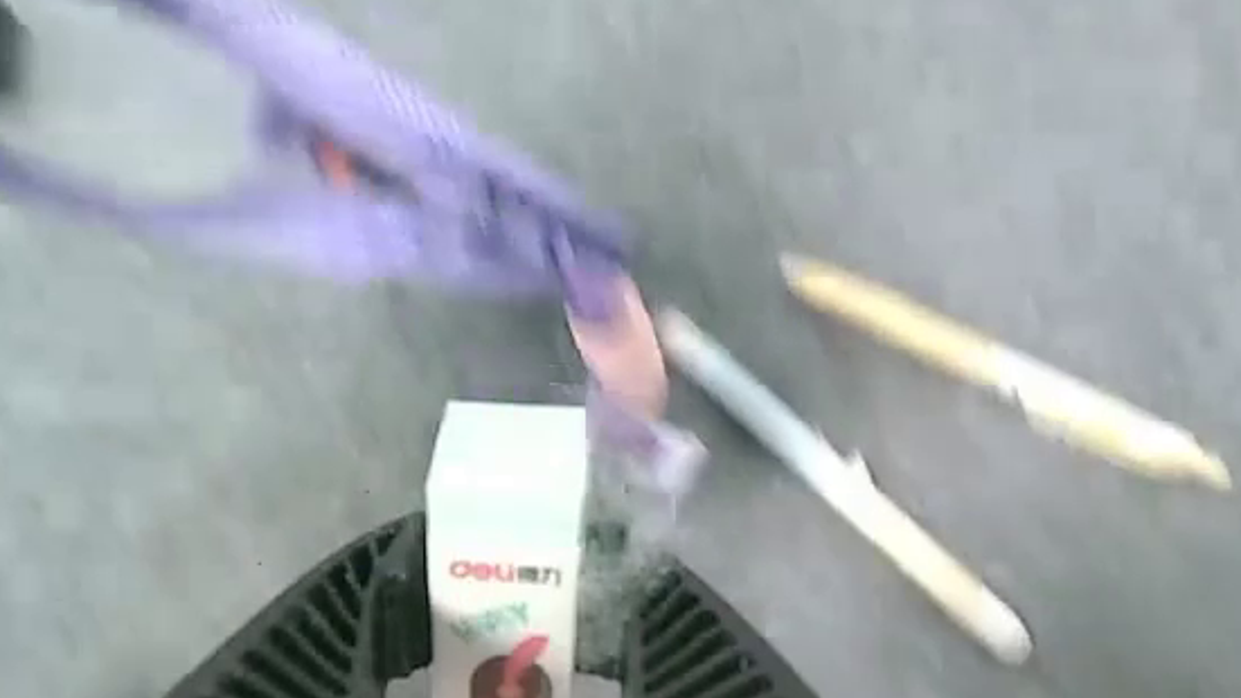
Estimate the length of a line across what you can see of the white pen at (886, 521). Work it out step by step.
Real size: about 15.4 cm
Endpoints: (658, 313), (1031, 654)
Size in the image = sqrt((1031 - 658)^2 + (654 - 313)^2) = 505 px
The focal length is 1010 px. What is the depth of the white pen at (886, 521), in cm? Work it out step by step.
Distance = focal length * real size / size in the image = 1010 * 15.4 / 505 = 30.8 cm
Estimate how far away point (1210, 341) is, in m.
0.323
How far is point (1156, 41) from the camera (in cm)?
36.0
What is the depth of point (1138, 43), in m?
0.361
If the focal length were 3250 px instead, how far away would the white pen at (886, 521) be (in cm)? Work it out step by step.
Distance = focal length * real size / size in the image = 3250 * 15.4 / 505 = 99.1 cm
